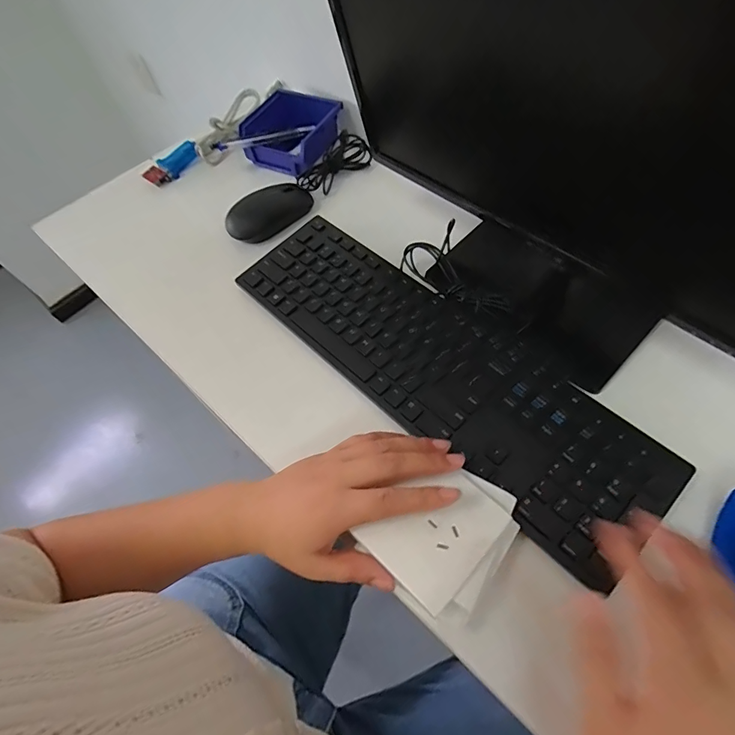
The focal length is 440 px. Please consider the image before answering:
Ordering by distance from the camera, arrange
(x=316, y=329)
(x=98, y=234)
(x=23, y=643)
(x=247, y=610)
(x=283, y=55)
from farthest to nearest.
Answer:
(x=283, y=55)
(x=98, y=234)
(x=247, y=610)
(x=316, y=329)
(x=23, y=643)

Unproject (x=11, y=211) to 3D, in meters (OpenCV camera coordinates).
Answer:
(-0.828, -0.362, 1.014)

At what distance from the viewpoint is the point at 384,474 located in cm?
30.3

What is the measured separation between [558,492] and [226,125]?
2.033 feet

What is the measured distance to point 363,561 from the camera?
11.73 inches

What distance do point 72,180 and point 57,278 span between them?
1.560ft

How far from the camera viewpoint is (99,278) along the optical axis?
0.617 meters

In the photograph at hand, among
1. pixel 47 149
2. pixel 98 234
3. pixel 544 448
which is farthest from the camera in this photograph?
pixel 47 149

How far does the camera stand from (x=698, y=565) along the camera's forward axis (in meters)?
0.235

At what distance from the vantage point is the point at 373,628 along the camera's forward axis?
3.220 ft

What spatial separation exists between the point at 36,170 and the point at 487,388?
1005 millimetres

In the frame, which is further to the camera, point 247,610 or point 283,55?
point 283,55

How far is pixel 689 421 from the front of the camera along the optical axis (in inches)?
14.60

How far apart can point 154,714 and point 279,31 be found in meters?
1.007

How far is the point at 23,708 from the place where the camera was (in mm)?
180

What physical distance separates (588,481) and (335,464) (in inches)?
7.63

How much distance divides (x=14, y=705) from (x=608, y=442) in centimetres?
38.5

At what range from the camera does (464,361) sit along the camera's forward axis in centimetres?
39.5

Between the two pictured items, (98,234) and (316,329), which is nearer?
(316,329)

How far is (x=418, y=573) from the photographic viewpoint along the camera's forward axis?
289 mm

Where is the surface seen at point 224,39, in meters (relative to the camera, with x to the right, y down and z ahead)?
(-0.230, -0.528, 0.702)

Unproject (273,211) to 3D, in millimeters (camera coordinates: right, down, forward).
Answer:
(-113, -187, 524)

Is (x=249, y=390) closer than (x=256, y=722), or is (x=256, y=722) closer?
(x=256, y=722)
